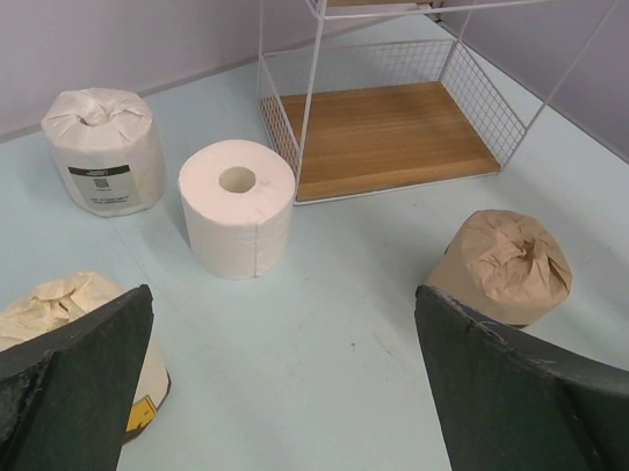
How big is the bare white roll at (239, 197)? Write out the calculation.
Physical span ~ 14.6 cm
Edge pixels: (228, 140), (255, 276)
Span in pixels = sqrt((255 - 228)**2 + (276 - 140)**2) = 139 px
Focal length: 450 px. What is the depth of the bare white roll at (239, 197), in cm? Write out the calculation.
Depth = focal length * physical span / span in pixels = 450 * 14.6 / 139 = 47.3 cm
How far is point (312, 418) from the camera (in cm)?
41.7
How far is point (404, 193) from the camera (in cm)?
58.7
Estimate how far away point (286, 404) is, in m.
0.422
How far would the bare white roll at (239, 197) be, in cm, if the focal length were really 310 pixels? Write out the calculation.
Depth = focal length * physical span / span in pixels = 310 * 14.6 / 139 = 32.6 cm
